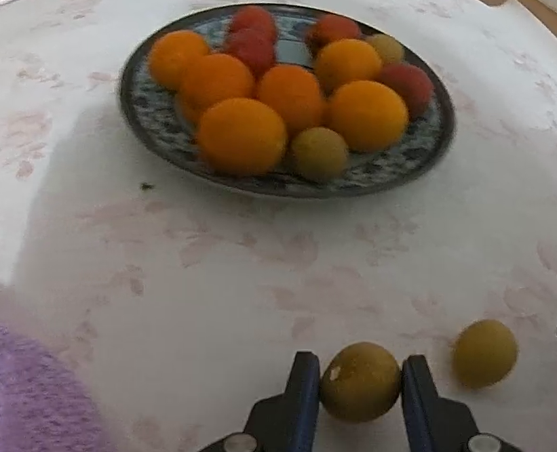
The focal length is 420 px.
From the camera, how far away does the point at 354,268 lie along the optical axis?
0.529 feet

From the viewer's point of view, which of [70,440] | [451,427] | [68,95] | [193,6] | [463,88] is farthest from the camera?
[193,6]

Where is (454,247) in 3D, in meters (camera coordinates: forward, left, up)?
(0.174, -0.078, -0.009)

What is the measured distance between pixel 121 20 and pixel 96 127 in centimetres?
13.2

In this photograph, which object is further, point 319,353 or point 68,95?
point 68,95

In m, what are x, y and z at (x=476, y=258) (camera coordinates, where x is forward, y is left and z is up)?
(0.171, -0.089, -0.014)

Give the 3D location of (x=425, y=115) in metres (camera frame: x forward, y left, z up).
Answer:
(0.211, -0.078, 0.062)

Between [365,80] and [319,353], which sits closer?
[319,353]

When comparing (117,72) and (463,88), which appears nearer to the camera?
(117,72)

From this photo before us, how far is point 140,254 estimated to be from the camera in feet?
0.508

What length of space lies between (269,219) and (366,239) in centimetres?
4.1

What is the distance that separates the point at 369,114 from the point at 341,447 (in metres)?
0.135

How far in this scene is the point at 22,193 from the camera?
0.166 meters

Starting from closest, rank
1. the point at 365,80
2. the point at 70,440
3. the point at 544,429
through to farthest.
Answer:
1. the point at 70,440
2. the point at 544,429
3. the point at 365,80

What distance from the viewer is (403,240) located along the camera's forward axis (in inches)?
6.80

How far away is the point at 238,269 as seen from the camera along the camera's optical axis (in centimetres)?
15.6

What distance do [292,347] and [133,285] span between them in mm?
62

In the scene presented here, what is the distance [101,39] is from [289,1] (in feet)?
0.502

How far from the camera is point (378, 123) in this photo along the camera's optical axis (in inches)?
6.93

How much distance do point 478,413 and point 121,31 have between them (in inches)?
12.19

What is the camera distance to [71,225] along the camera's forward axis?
159 millimetres

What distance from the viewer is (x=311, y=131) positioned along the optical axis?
0.167m

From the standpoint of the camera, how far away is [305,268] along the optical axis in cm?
15.9
